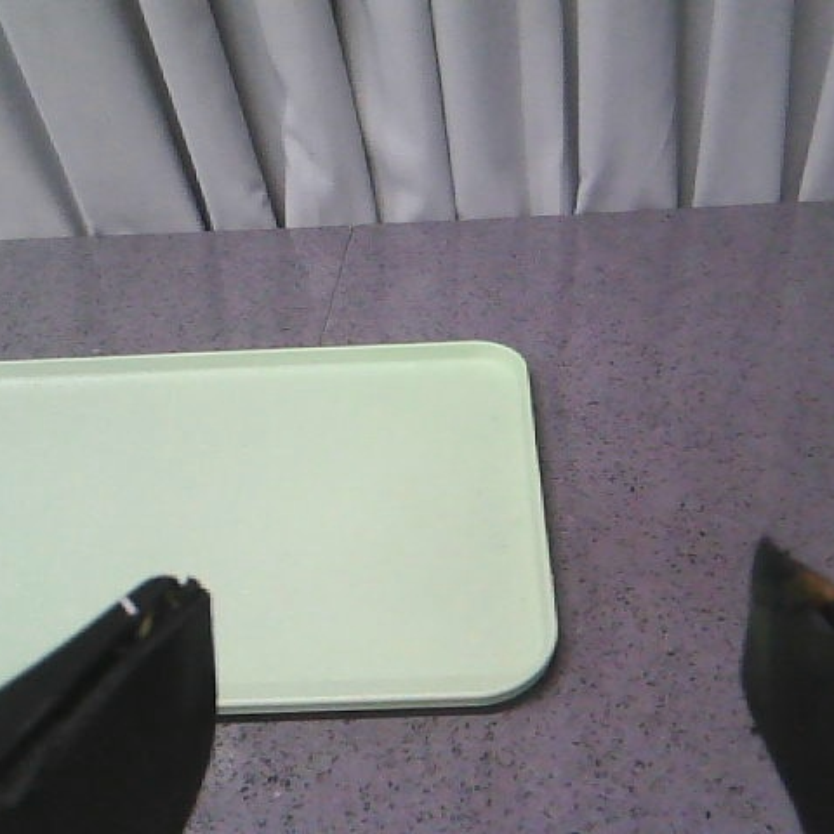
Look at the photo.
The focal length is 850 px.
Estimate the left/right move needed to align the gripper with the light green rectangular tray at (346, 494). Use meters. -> Roughly 0.061 m left.
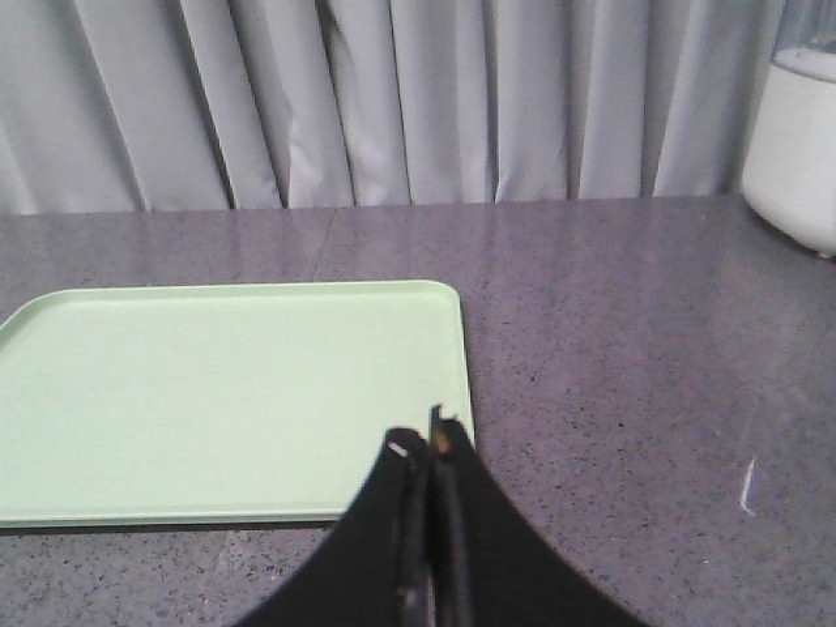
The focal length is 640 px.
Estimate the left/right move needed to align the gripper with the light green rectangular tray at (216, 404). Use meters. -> Roughly 0.140 m left.
